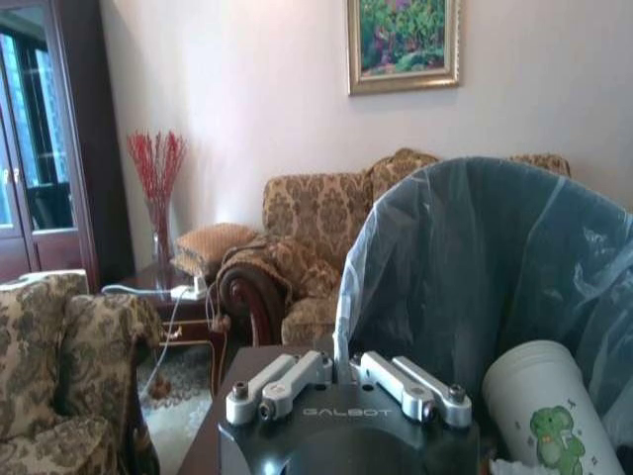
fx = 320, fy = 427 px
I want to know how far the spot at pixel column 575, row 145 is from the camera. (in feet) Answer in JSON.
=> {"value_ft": 8}
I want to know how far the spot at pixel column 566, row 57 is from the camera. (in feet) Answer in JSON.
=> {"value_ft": 7}
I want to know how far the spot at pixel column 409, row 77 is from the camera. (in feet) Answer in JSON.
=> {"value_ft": 8}
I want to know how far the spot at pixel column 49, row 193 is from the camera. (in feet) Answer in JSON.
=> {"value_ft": 7}
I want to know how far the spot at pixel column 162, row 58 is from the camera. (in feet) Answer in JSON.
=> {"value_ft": 8}
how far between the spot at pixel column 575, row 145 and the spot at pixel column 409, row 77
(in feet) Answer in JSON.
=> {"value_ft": 4}
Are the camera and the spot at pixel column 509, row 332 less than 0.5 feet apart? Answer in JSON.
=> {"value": false}
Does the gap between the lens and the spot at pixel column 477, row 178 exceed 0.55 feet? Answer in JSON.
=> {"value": true}
